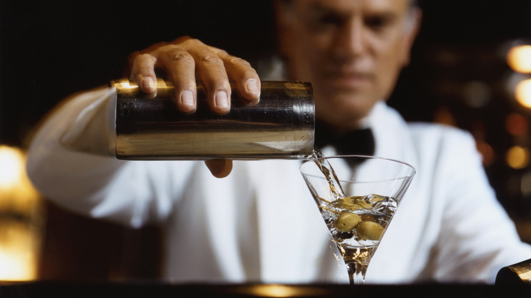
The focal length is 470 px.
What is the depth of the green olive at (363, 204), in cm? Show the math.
Opposite edges: (355, 199), (372, 207)
True span ≈ 2.4 cm
Span in the image = sqrt((372 - 355)^2 + (207 - 199)^2) = 19 px
Depth = focal length * true span / span in the image = 470 * 2.4 / 19 = 59.4 cm
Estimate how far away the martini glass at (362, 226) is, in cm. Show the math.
Opposite edges: (355, 154), (355, 284)
True span ≈ 18.3 cm
Span in the image = 284 - 154 = 130 px
Depth = focal length * true span / span in the image = 470 * 18.3 / 130 = 66.2 cm
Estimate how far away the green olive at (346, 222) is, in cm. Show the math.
Opposite edges: (334, 221), (360, 221)
True span ≈ 3.3 cm
Span in the image = 360 - 334 = 26 px
Depth = focal length * true span / span in the image = 470 * 3.3 / 26 = 59.7 cm
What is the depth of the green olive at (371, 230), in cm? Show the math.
Opposite edges: (356, 230), (383, 230)
True span ≈ 3.6 cm
Span in the image = 383 - 356 = 27 px
Depth = focal length * true span / span in the image = 470 * 3.6 / 27 = 62.7 cm
